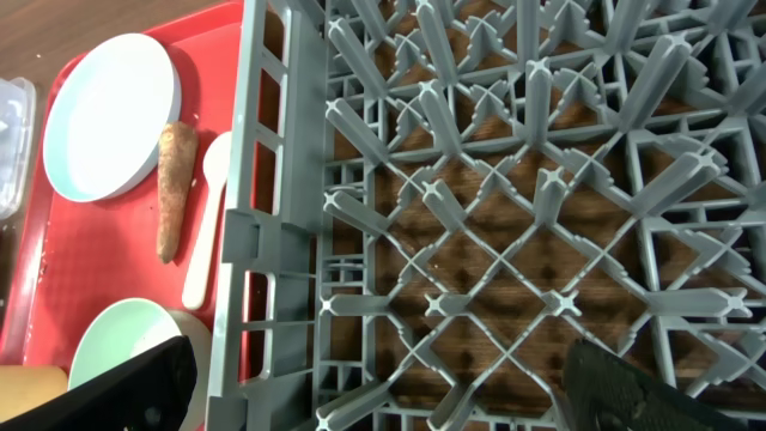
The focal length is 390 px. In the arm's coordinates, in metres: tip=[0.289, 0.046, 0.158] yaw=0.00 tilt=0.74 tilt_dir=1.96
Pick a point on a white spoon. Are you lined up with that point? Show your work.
White spoon: at (217, 156)
Where the gripper would land, going straight down: (464, 329)
Error right in the picture ≈ -0.210 m
Error up in the picture ≈ 0.143 m
Picture right, in the arm's axes = (cos(yaw), sin(yaw)) = (cos(0.00), sin(0.00)) = (1.000, 0.000)
Picture up, in the arm's axes = (-sin(yaw), cos(yaw)) = (0.000, 1.000)
Move = error right × picture right + error up × picture up = -0.210 × (1.000, 0.000) + 0.143 × (0.000, 1.000) = (-0.210, 0.143) m
New position = tip + move = (0.289, 0.046) + (-0.210, 0.143) = (0.079, 0.189) m
Length of the move = √((-0.210)² + 0.143²) = 0.254 m
Lined up (within 0.02 m)? 0.254 ≥ 0.02, so no
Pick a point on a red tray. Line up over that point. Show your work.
Red tray: at (89, 265)
Where the gripper would land, going straight down: (464, 329)
Error right in the picture ≈ -0.366 m
Error up in the picture ≈ 0.052 m
Picture right, in the arm's axes = (cos(yaw), sin(yaw)) = (cos(0.00), sin(0.00)) = (1.000, 0.000)
Picture up, in the arm's axes = (-sin(yaw), cos(yaw)) = (0.000, 1.000)
Move = error right × picture right + error up × picture up = -0.366 × (1.000, 0.000) + 0.052 × (0.000, 1.000) = (-0.366, 0.052) m
New position = tip + move = (0.289, 0.046) + (-0.366, 0.052) = (-0.077, 0.098) m
Length of the move = √((-0.366)² + 0.052²) = 0.370 m
Already lined up (within 0.02 m)? 0.370 ≥ 0.02, so no
